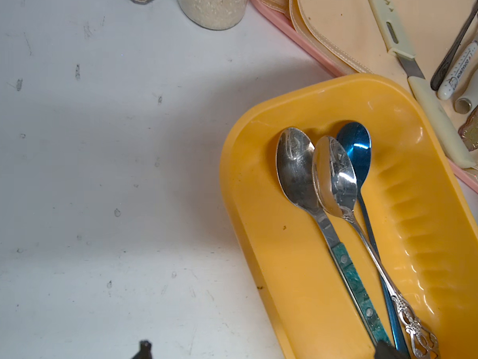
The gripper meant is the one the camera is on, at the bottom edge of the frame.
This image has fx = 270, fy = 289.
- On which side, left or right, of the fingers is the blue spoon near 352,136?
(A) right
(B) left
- (A) right
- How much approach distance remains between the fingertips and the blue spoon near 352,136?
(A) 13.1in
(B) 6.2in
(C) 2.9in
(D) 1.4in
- (B) 6.2in
